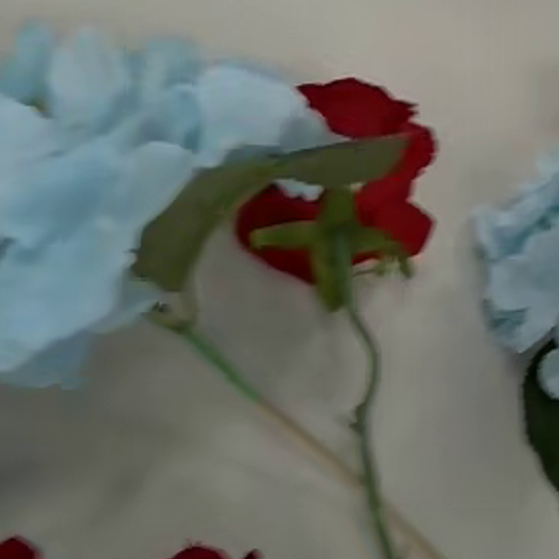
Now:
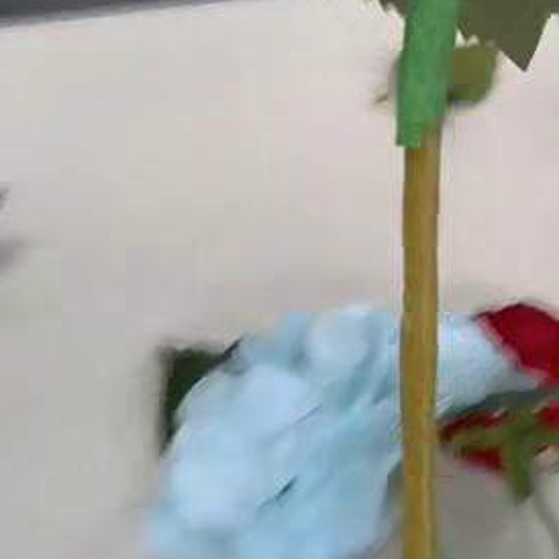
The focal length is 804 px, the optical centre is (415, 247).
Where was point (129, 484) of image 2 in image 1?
out of view
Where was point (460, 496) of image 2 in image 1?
[261, 304]
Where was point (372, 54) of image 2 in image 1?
out of view
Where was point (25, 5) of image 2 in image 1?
out of view
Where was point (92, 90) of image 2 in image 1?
out of view
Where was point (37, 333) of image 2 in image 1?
out of view
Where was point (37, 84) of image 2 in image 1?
out of view
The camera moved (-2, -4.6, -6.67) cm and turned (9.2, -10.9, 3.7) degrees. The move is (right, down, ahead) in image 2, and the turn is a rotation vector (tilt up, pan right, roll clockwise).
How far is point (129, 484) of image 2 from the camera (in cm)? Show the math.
Match in image 1: out of view, so can't triangulate
Depth by eye: about 35.0 cm
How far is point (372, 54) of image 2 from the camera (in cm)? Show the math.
Match in image 1: out of view, so can't triangulate
Depth by eye: about 56.3 cm
